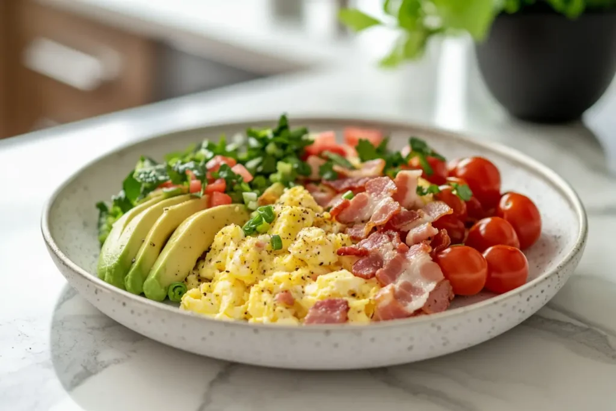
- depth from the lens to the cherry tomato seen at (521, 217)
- It's 53.4 cm away.
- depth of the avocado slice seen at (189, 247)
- It's 50.0 cm away.
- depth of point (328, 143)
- It's 60.1 cm away.
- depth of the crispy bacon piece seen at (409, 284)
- It's 46.6 cm away.
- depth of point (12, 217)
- It's 60.3 cm away.
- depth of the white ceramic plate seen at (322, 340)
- It's 41.7 cm away.
